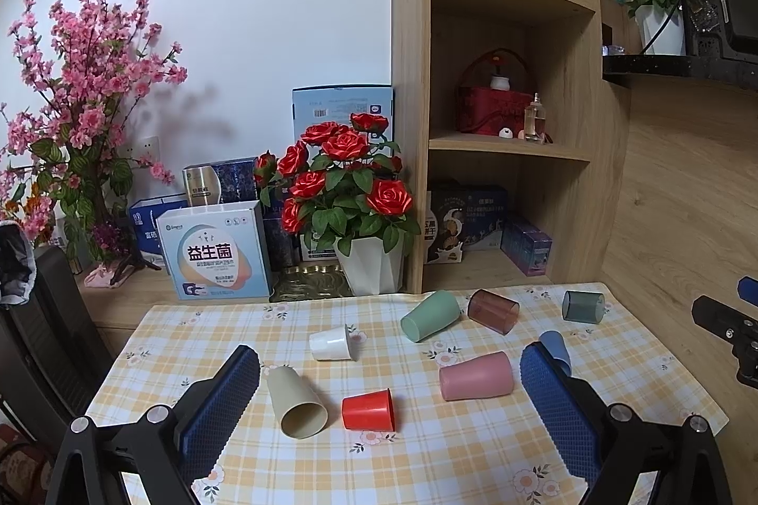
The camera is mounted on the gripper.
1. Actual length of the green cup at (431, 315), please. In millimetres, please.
121 millimetres
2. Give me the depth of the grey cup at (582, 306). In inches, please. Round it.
24 inches
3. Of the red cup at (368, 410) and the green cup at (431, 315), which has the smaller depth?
the red cup
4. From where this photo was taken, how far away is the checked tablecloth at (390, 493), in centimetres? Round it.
32 centimetres
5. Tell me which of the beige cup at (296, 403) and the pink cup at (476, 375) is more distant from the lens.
the pink cup
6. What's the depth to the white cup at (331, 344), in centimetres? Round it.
52 centimetres
